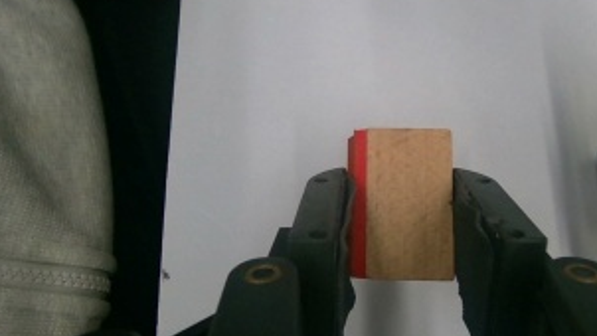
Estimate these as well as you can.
Tapping the small wooden block at <404, 200> on its right edge sends it which way, away from the centre or toward the centre of the image?
toward the centre
If every pixel's y were replaced by height minus y, which side would the small wooden block at <404, 200> land on, left or right?
right
